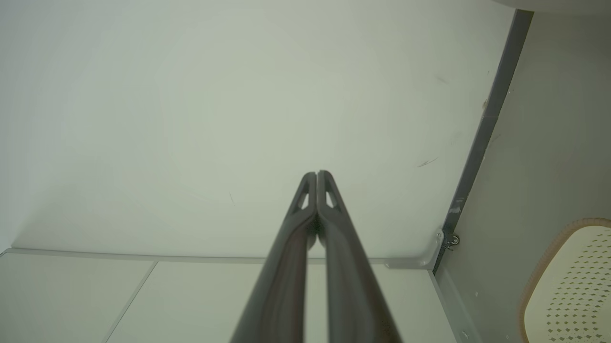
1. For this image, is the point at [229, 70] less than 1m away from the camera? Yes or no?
Yes
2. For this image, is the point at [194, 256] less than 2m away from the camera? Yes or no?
Yes
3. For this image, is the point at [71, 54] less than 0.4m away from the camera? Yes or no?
No
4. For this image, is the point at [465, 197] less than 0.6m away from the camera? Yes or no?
No
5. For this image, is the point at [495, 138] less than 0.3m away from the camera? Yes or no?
No
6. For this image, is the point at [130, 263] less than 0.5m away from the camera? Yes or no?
No
